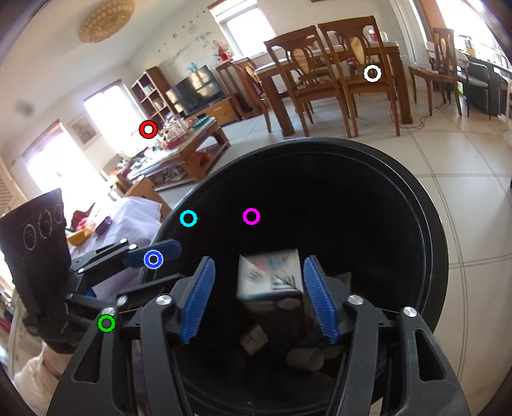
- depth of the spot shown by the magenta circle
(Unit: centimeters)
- Roughly 28.2 cm
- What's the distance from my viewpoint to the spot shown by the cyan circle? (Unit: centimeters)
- Roughly 25.5 cm
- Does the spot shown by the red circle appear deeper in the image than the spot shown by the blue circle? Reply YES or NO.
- YES
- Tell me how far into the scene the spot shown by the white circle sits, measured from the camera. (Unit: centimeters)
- Roughly 108.7 cm
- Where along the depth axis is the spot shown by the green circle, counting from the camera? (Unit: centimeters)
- Roughly 5.3 cm
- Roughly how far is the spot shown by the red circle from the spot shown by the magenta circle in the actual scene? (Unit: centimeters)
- Roughly 485.7 cm
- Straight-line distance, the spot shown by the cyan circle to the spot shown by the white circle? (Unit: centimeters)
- Roughly 175.2 cm
